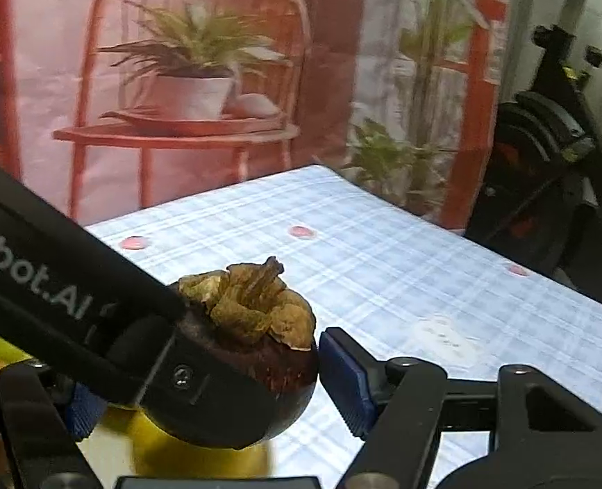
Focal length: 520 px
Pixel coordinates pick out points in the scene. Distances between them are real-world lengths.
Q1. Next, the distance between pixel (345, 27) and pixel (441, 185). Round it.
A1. 44 cm

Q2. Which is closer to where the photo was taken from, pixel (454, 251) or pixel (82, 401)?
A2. Pixel (82, 401)

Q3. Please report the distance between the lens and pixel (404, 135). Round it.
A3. 109 cm

